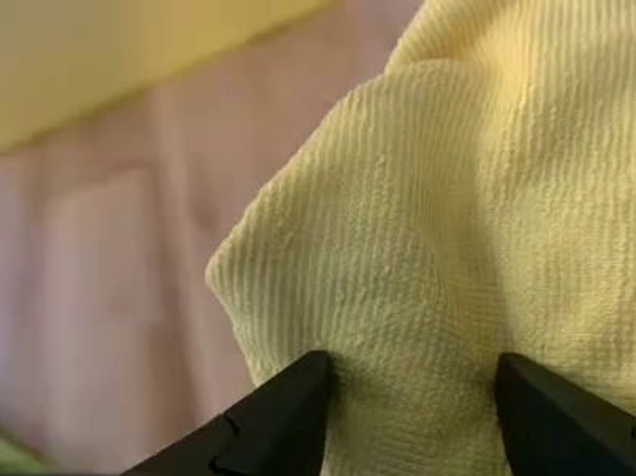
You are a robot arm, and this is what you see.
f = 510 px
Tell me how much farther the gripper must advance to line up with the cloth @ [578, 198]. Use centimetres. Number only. 1
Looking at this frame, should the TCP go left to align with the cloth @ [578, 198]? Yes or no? no
